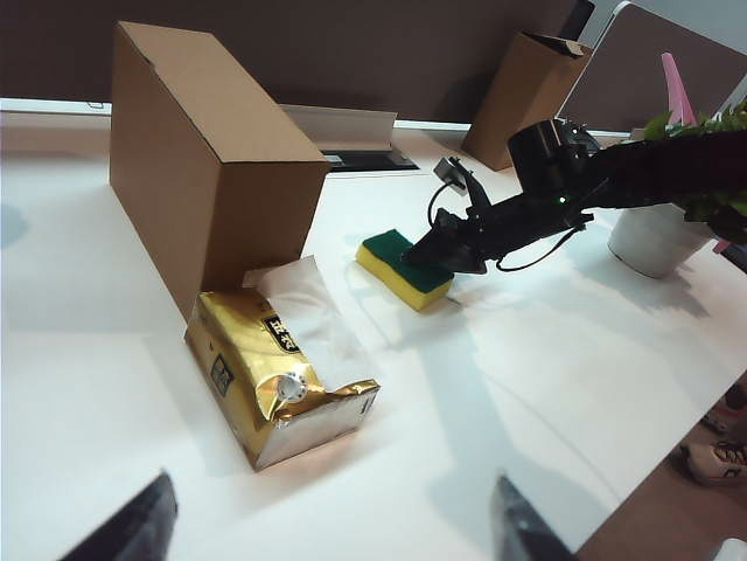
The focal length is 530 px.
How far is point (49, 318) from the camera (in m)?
0.421
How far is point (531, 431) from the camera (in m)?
0.525
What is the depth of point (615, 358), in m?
0.689
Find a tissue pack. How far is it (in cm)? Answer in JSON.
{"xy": [274, 380], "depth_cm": 37.9}
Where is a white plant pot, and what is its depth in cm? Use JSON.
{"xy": [649, 240], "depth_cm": 88.6}
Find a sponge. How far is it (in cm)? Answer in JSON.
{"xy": [403, 265], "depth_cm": 61.8}
